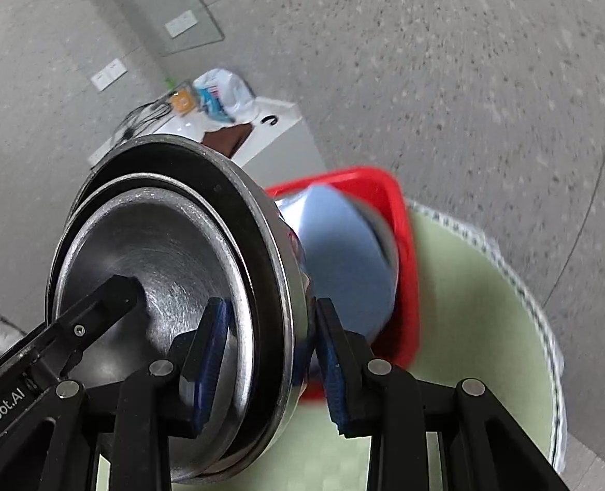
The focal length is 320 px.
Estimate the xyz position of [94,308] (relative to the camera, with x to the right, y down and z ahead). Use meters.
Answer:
(-0.104, 0.034, 0.135)

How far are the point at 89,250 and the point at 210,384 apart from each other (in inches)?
4.71

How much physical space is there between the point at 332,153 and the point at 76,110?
132.8 cm

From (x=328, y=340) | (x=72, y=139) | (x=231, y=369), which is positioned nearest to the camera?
(x=328, y=340)

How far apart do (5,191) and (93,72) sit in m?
0.778

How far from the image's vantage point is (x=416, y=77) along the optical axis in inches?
15.29

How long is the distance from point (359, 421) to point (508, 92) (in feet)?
1.276

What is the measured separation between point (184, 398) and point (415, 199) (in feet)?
2.067

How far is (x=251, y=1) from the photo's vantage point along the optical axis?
484 mm

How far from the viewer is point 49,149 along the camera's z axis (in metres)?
1.174

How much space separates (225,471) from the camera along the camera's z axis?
11.1 cm

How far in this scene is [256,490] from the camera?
0.226 metres

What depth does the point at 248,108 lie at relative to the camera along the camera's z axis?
32.35 inches

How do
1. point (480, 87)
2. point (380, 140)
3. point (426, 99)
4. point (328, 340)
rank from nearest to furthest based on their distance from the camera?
point (328, 340), point (480, 87), point (426, 99), point (380, 140)

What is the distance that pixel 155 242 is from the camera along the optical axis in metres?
0.141

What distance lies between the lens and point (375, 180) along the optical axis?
292 millimetres

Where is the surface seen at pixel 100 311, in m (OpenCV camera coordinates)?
(-0.101, 0.035, 0.137)

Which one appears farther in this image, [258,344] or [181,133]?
[181,133]

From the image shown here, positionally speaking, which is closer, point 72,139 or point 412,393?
point 412,393

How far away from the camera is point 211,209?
121 millimetres

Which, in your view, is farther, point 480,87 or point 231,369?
point 480,87

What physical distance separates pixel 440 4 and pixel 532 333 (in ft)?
1.158

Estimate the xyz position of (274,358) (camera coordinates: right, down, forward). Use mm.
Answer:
(-10, 42, 113)
